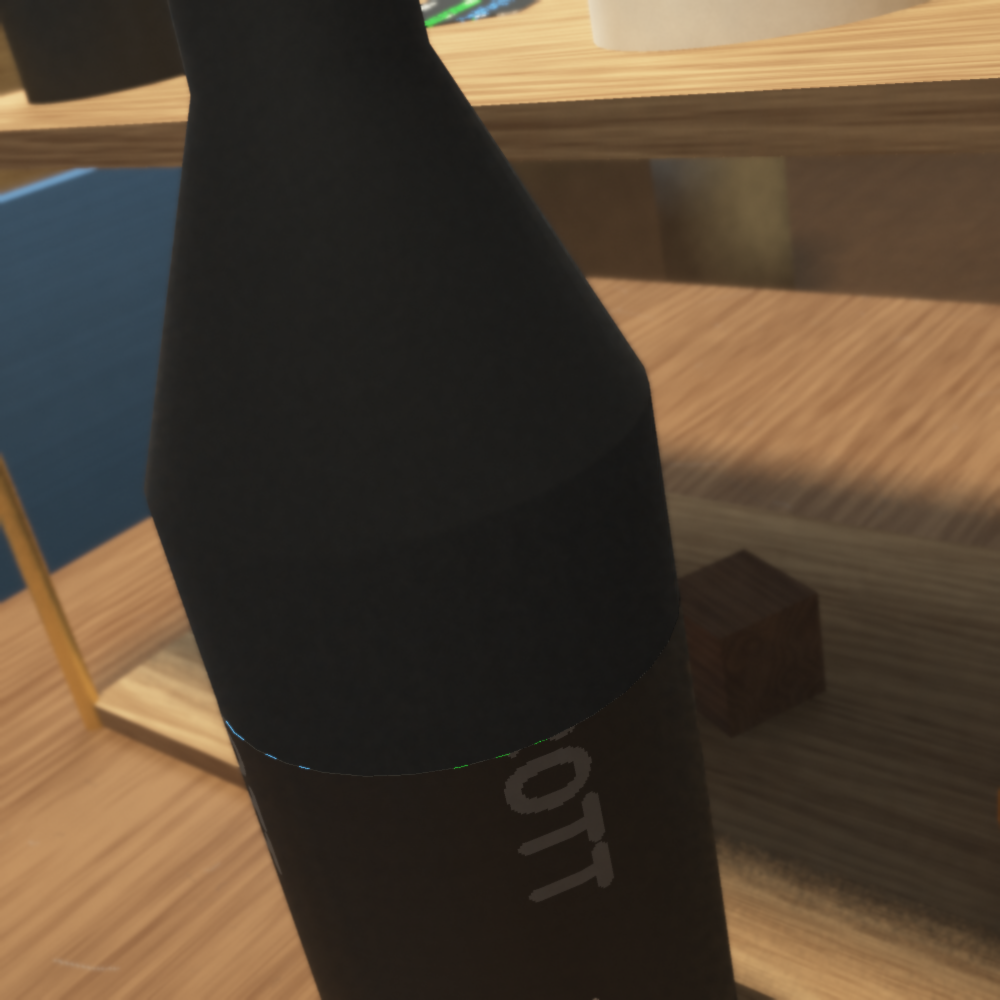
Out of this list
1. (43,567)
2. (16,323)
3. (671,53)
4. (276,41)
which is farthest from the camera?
(16,323)

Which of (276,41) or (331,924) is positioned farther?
(331,924)

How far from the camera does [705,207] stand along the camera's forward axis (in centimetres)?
193.7

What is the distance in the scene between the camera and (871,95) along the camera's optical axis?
0.599 feet

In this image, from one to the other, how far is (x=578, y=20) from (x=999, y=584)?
9.47 inches

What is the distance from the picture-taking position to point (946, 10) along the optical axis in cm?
22.5

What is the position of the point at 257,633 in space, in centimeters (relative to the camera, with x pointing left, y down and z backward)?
(3.2, 1.8, -16.7)

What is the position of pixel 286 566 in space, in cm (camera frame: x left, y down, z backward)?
(2.7, 0.8, -15.8)

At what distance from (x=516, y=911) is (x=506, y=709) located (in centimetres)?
3.5

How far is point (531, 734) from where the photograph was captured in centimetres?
17.1

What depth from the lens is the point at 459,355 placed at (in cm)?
15.5

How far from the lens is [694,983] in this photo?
0.210 meters

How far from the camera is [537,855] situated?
18.0cm

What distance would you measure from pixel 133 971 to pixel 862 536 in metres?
0.290

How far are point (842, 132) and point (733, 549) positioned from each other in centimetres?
30.2

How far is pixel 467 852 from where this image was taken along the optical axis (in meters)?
0.177

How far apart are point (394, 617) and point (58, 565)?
58.5cm

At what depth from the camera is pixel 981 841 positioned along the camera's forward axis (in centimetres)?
32.7

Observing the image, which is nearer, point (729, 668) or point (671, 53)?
point (671, 53)

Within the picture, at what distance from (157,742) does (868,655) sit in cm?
24.5

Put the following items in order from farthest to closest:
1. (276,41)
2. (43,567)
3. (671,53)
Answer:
(43,567)
(671,53)
(276,41)

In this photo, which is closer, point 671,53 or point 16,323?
point 671,53

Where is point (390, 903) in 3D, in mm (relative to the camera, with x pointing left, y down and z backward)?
(16, 59, -184)
